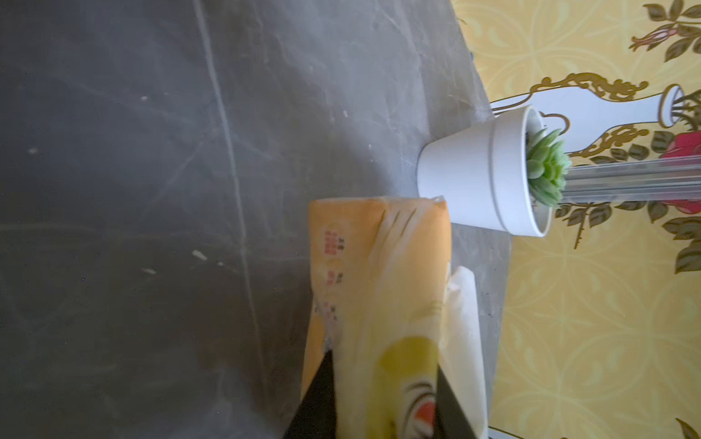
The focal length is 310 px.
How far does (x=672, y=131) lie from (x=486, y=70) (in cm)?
25.9

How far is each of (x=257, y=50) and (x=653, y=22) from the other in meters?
0.407

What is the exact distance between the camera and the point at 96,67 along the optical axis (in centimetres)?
10.7

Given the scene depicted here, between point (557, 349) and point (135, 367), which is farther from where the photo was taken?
point (557, 349)

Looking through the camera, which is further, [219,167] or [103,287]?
[219,167]

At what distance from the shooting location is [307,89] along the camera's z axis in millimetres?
171

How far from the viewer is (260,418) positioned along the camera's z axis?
0.152 meters

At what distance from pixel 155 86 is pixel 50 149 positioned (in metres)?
0.038

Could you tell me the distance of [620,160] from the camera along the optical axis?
1.425 feet

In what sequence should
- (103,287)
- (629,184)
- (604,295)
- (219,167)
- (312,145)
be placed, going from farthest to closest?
(629,184), (604,295), (312,145), (219,167), (103,287)

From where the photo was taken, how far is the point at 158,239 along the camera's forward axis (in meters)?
0.121

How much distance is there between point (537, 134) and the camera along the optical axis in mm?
204

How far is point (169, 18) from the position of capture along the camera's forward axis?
122 mm

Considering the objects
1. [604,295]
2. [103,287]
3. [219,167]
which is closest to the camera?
[103,287]

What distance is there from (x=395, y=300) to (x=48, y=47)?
127 mm

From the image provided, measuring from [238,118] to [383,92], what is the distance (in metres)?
0.120

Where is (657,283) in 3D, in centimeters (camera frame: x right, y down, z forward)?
(40.4, 7.9, 37.6)

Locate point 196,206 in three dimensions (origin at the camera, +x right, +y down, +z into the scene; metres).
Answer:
(-0.062, -0.006, 0.131)

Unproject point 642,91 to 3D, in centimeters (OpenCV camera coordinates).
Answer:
(36.6, -15.0, 34.3)

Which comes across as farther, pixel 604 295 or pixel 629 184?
pixel 629 184

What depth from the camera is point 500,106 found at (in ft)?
1.426

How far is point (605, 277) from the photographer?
414 millimetres

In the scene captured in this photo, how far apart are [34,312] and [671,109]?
580mm
